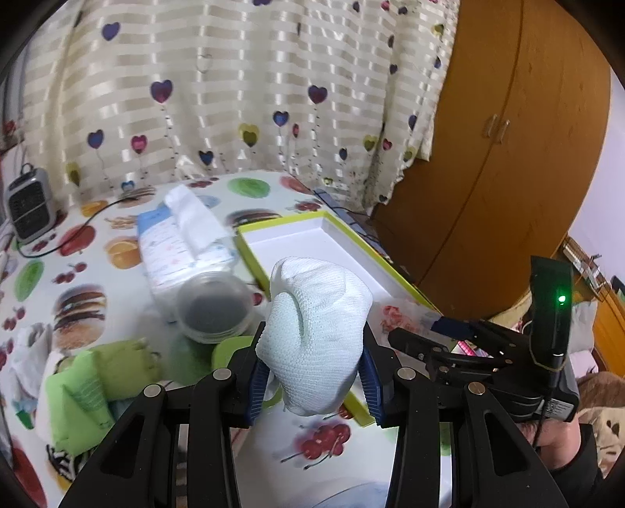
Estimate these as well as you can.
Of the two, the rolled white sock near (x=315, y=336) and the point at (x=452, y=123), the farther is the point at (x=452, y=123).
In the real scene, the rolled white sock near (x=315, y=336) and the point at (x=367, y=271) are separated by twenty-six centimetres, point to point.
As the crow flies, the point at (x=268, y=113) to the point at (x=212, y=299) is fifty-seven centimetres.
